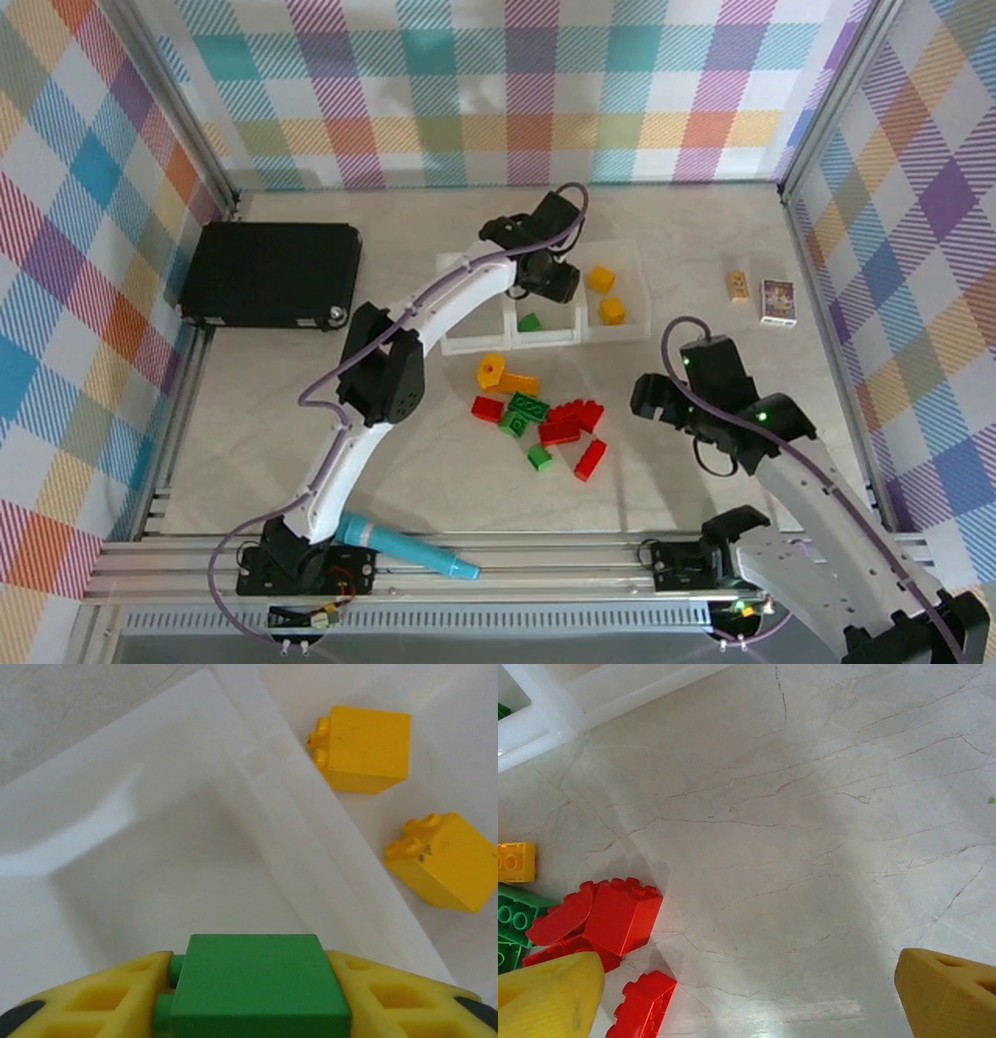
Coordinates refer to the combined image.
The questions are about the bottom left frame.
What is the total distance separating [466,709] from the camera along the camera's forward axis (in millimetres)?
181

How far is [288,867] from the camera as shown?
6.54 inches

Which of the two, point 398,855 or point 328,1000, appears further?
point 398,855

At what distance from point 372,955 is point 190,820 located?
0.367 ft

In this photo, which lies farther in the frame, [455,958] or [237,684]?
[455,958]

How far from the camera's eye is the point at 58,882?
15.9 centimetres

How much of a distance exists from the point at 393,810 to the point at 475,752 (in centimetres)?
6.4

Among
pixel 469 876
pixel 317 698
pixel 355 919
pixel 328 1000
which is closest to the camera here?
pixel 328 1000

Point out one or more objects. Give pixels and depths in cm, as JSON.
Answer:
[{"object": "green lego", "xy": [257, 996], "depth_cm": 6.5}, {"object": "containers", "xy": [312, 819], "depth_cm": 9.4}]

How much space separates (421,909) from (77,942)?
0.19 metres

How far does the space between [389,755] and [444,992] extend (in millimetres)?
110

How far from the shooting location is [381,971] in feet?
0.24

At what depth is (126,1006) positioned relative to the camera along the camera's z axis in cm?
6.0

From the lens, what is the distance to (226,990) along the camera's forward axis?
0.216ft

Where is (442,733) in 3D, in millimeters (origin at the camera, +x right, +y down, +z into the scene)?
(117, -70, 179)

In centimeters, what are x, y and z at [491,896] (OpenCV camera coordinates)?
(14.2, 2.6, 17.4)

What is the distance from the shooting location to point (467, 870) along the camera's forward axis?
141 mm

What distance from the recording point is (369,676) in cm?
17.6
